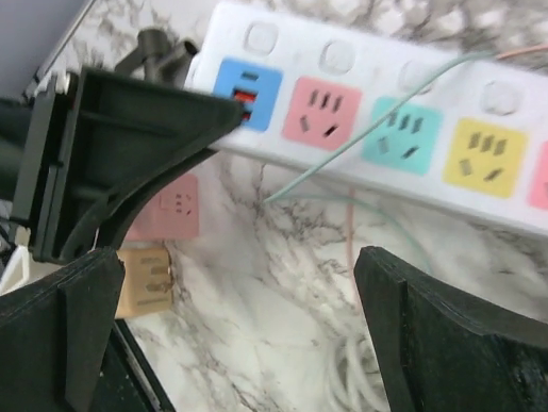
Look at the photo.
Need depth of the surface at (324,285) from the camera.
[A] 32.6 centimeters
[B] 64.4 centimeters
[A]
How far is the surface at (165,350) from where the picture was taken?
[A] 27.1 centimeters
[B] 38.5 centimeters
[B]
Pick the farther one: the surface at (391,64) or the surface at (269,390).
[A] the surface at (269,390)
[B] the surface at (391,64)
[A]
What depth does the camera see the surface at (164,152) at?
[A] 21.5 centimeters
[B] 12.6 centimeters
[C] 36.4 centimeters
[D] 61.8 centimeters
[A]
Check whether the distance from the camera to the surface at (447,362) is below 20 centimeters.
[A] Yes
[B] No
[A]
